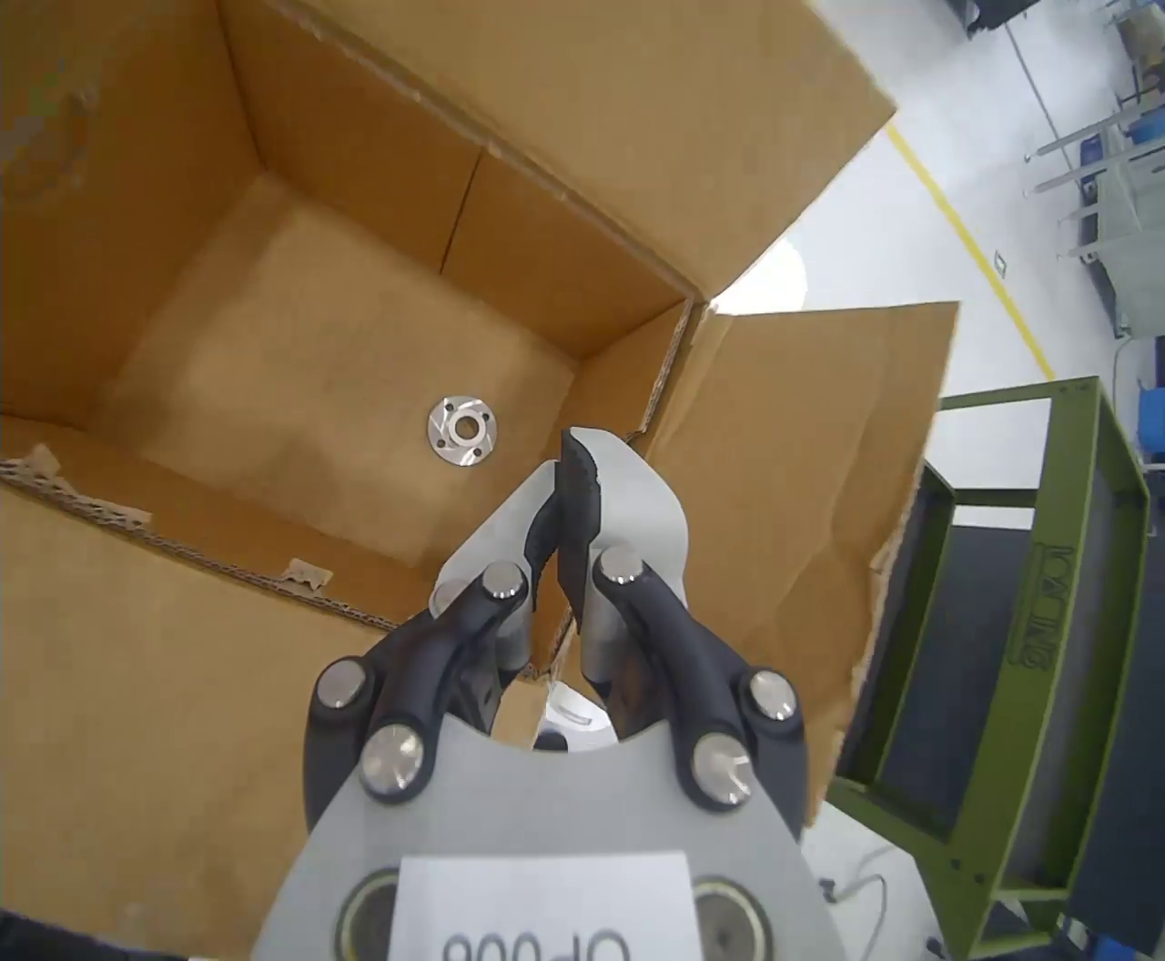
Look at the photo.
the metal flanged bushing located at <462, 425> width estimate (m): 0.053
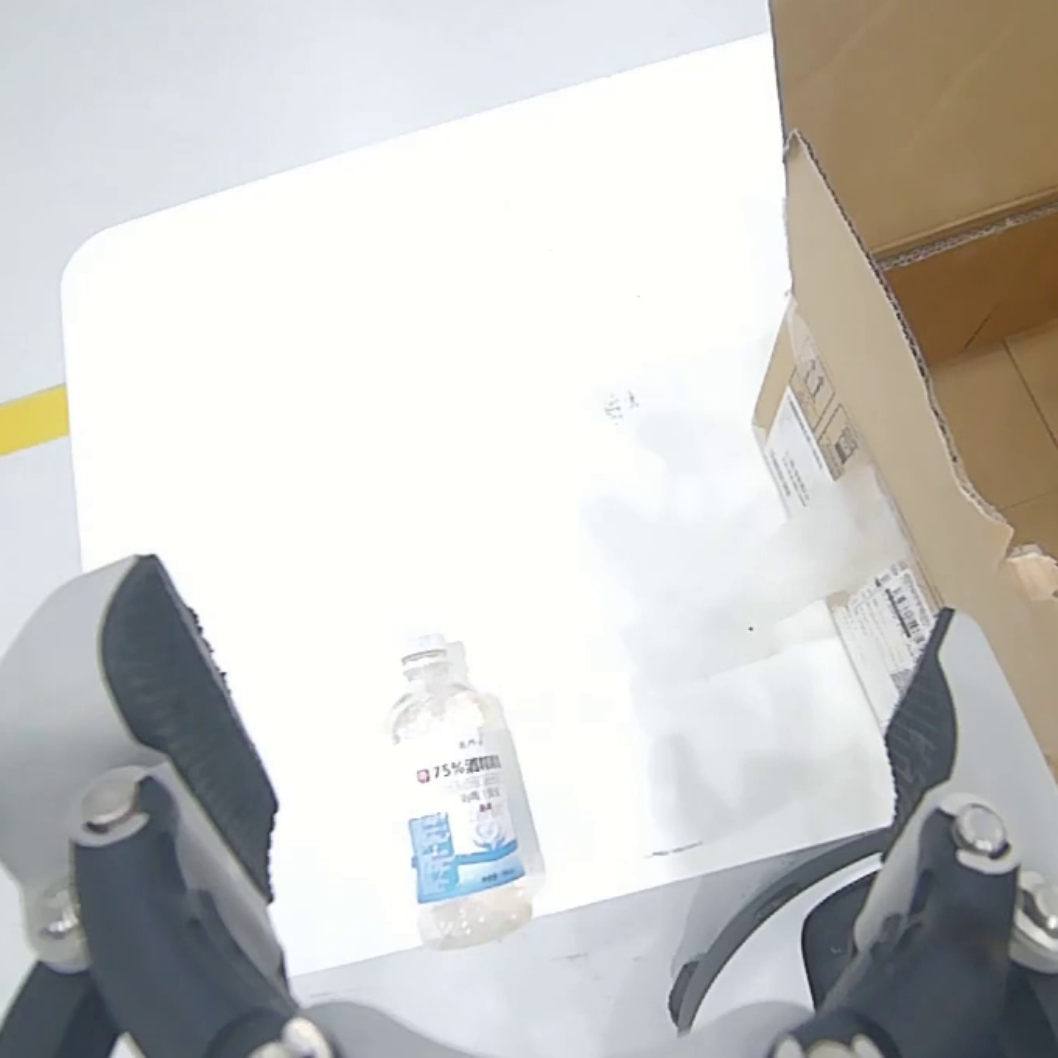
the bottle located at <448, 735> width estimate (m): 0.068
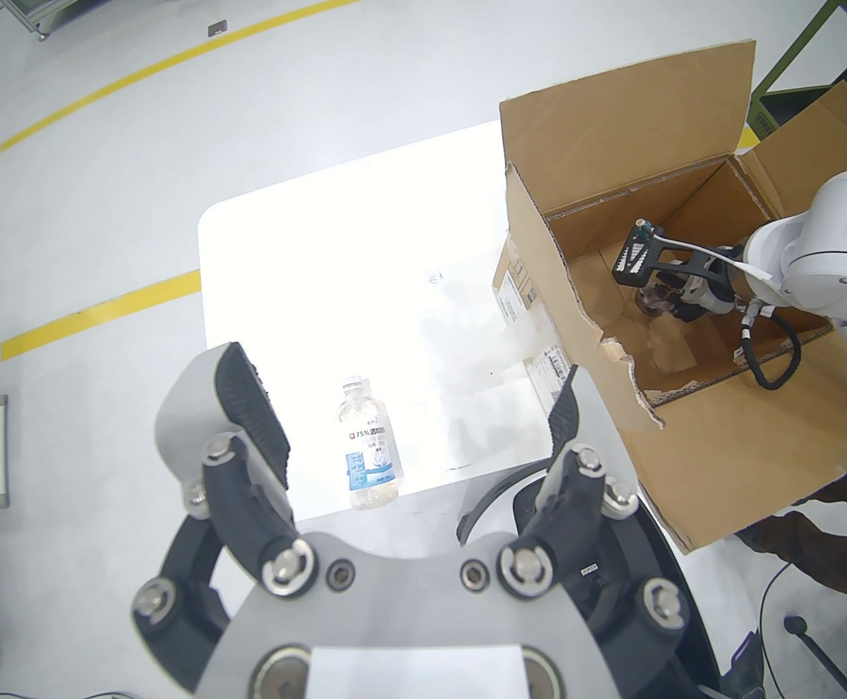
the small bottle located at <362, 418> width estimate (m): 0.069
